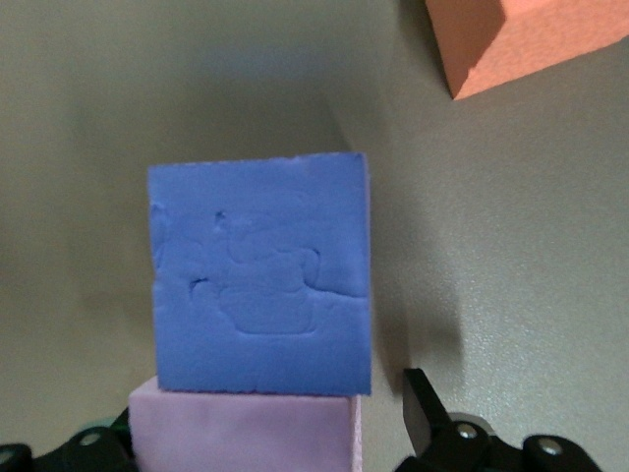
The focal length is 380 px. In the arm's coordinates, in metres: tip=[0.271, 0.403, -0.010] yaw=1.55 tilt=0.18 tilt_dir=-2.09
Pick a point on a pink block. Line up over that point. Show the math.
Pink block: pixel (182, 432)
Where the gripper would land: (291, 375)
Gap right in the image ≈ -0.015 m
Gap up in the image ≈ 0.010 m, ignoring height (the point only appears below the landing spot because of the viewpoint)
Image right, in the arm's axes = (cos(yaw), sin(yaw)) = (cos(1.55), sin(1.55)) = (0.021, 1.000)
Image up, in the arm's axes = (-sin(yaw), cos(yaw)) = (-1.000, 0.021)
Move = gap right × image right + gap up × image up = -0.015 × (0.021, 1.000) + 0.010 × (-1.000, 0.021) = (-0.010, -0.015) m
New position = tip + move = (0.271, 0.403) + (-0.010, -0.015) = (0.261, 0.388) m
Distance to move = √((-0.010)² + (-0.015)²) = 0.018 m
Already lined up (within 0.02 m)? 0.018 < 0.02, so yes
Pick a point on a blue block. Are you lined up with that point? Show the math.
Blue block: pixel (260, 241)
Where the gripper would land: (291, 375)
Gap right in the image ≈ 0.008 m, ignoring height (the point only appears left of the landing spot because of the viewpoint)
Gap up in the image ≈ 0.061 m
Image right, in the arm's axes = (cos(yaw), sin(yaw)) = (cos(1.55), sin(1.55)) = (0.021, 1.000)
Image up, in the arm's axes = (-sin(yaw), cos(yaw)) = (-1.000, 0.021)
Move = gap right × image right + gap up × image up = 0.008 × (0.021, 1.000) + 0.061 × (-1.000, 0.021) = (-0.061, 0.009) m
New position = tip + move = (0.271, 0.403) + (-0.061, 0.009) = (0.210, 0.412) m
Distance to move = √((-0.061)² + 0.009²) = 0.062 m
Lined up (within 0.02 m)? 0.062 ≥ 0.02, so no
